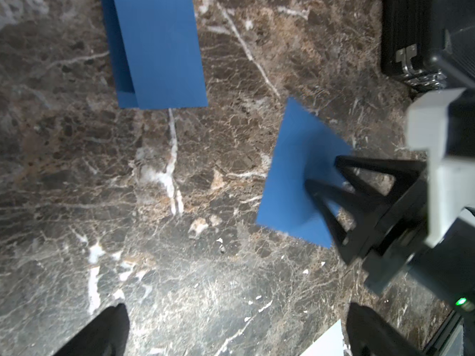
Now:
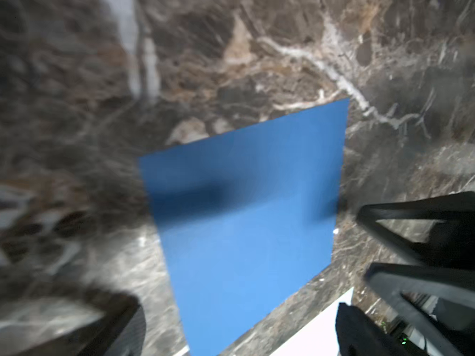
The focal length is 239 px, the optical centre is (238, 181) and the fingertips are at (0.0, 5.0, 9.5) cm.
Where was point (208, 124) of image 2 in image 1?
[207, 218]
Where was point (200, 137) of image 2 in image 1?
[204, 226]
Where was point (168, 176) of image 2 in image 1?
[190, 248]
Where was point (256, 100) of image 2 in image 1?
[230, 202]
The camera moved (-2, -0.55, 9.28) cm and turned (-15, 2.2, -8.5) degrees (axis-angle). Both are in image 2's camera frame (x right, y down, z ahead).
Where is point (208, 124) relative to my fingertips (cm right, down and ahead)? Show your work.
Match in image 1: (207, 218)
Lens distortion: small, but non-square pixels can throw off triangulation
Depth by eye ≈ 9.0 cm
Right of the camera = (x − centre x) × depth ÷ focal length = (208 − 238) × 9.0 ÷ 239 = -1.1 cm
Down from the camera = (y − centre y) × depth ÷ focal length = (124 − 181) × 9.0 ÷ 239 = -2.1 cm
Offset = (right, down, depth) − fingertips = (-1.1, -2.1, 9.0) − (0.0, 5.0, 9.5) = (-1.1, -7.1, -0.5) cm
Between the fingers? no
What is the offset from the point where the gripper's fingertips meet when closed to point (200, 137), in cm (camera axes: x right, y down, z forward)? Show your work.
Match in image 1: (204, 226)
Lens distortion: small, but non-square pixels can throw off triangulation
Depth by eye ≈ 9.0 cm
Right of the camera ≈ -1.4 cm
Down from the camera ≈ -1.5 cm
Offset = (right, down, depth) − fingertips = (-1.4, -1.5, 9.0) − (0.0, 5.0, 9.5) = (-1.4, -6.5, -0.5) cm
Between the fingers? no
